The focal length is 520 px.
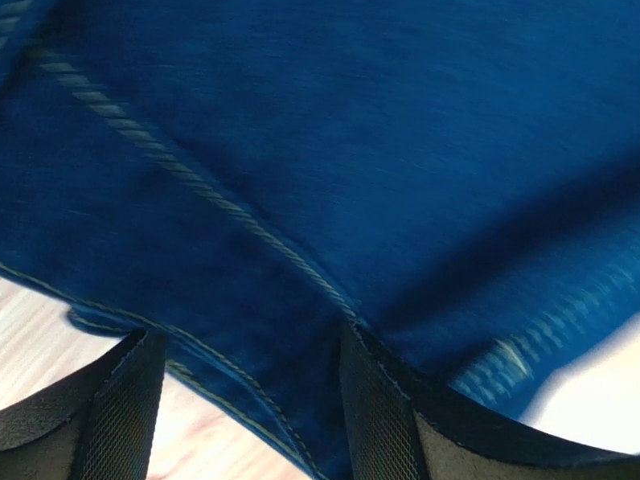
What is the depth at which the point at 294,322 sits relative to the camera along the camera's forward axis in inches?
6.64

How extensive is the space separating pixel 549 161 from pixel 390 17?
6.2 cm

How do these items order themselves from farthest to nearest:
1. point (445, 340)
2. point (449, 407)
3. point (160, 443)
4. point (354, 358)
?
point (160, 443) → point (445, 340) → point (354, 358) → point (449, 407)

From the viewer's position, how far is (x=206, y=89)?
5.17 inches

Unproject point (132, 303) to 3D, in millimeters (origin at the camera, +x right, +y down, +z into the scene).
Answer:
(-59, 20, 156)

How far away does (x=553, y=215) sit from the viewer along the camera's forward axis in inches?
6.43

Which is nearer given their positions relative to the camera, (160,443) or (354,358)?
(354,358)

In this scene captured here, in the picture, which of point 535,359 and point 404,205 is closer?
point 404,205

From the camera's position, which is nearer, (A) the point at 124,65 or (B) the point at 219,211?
(A) the point at 124,65

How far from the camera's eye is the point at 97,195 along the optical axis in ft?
0.460

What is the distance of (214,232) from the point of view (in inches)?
6.01

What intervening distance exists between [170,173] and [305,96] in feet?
0.137

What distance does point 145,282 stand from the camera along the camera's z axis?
0.155 m

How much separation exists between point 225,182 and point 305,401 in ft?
0.268

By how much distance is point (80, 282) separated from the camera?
0.495 ft

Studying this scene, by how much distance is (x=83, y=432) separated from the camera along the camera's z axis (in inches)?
2.83

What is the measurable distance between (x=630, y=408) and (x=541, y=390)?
0.255ft

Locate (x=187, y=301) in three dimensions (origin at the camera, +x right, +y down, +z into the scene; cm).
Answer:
(-4.2, 1.9, 15.9)

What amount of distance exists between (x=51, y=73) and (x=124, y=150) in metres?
0.025

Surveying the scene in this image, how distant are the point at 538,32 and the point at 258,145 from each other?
0.250 ft

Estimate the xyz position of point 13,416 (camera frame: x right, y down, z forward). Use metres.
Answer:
(-0.047, 0.027, 0.074)

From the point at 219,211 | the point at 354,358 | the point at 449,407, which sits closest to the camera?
the point at 449,407

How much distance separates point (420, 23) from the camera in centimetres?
13.5
